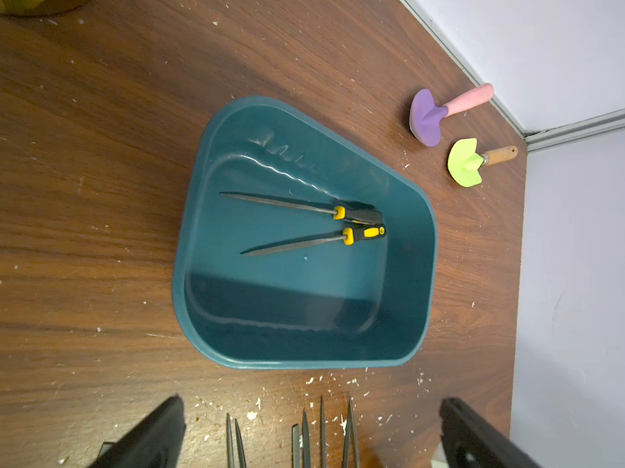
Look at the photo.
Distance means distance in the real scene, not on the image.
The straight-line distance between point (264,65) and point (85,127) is 15.7 centimetres.
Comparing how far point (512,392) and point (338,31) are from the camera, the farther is point (512,392).
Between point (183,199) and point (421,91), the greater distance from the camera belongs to point (421,91).
